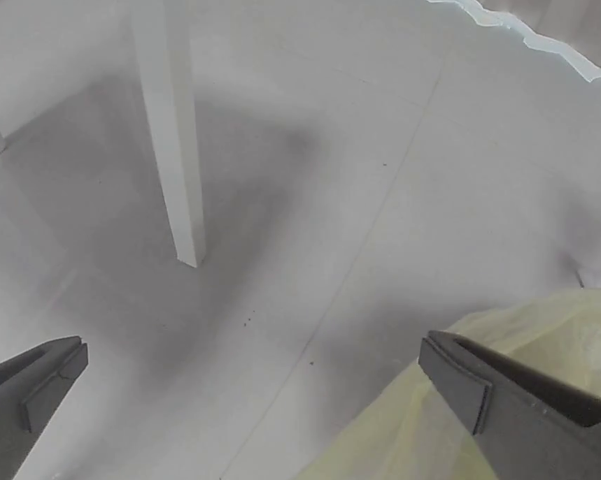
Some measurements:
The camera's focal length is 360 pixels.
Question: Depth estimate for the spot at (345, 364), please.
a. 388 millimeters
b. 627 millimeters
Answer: a. 388 millimeters

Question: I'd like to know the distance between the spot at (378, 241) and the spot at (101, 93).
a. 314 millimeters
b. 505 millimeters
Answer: b. 505 millimeters

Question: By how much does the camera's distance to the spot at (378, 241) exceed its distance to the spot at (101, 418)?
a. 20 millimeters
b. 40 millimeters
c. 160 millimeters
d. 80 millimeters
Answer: c. 160 millimeters

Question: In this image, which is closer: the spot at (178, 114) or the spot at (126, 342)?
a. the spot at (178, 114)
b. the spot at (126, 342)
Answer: a. the spot at (178, 114)

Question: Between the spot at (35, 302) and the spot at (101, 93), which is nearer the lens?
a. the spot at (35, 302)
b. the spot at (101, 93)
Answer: a. the spot at (35, 302)

